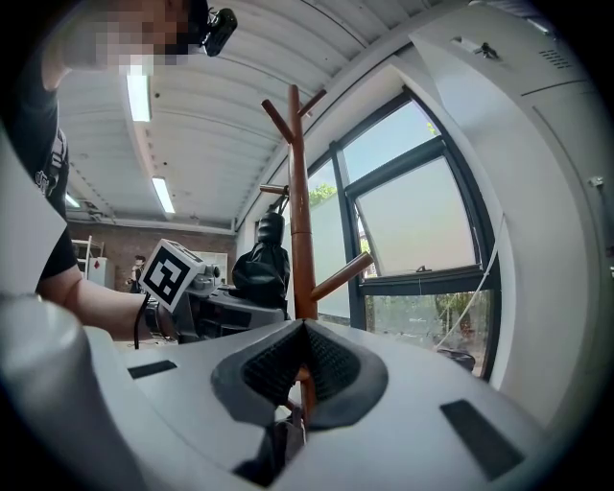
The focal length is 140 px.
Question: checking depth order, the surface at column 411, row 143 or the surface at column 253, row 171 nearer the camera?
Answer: surface at column 411, row 143

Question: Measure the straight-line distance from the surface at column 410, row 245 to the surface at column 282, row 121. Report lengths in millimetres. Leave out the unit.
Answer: 1050

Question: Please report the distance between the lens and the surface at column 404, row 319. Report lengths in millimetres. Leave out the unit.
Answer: 906

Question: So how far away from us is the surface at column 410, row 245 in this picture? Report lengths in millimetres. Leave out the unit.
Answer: 892

